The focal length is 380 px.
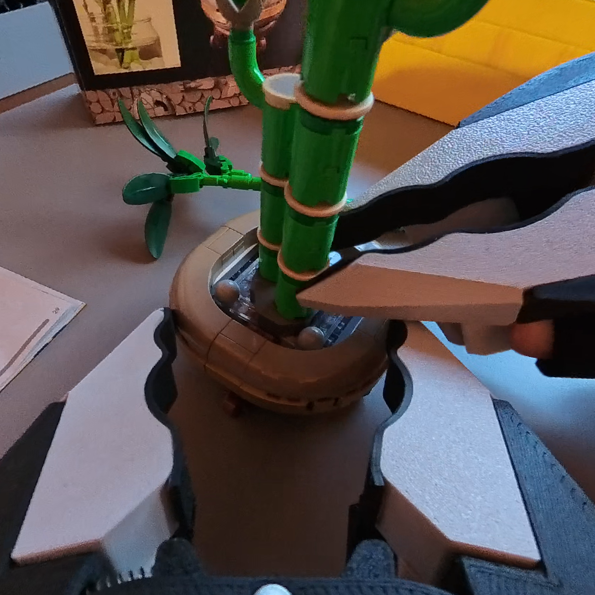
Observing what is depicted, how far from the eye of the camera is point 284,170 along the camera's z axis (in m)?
0.122

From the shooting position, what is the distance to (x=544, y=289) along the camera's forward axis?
96 millimetres

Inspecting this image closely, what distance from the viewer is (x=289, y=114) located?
0.111m

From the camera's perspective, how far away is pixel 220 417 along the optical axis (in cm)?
17.1

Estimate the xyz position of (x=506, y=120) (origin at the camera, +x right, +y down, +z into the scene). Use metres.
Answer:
(0.065, -0.053, 0.129)

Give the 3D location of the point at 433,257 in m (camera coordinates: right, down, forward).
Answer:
(0.037, -0.010, 0.110)

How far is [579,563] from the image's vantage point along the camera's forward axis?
2.18 inches

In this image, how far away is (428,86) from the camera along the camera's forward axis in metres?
0.368

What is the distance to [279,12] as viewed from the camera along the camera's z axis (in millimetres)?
331

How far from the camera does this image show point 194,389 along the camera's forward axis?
0.179m

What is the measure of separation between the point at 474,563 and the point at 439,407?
34 mm

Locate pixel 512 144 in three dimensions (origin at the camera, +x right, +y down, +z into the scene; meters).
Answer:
(0.064, -0.044, 0.123)

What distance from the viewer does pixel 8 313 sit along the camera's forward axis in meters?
0.195
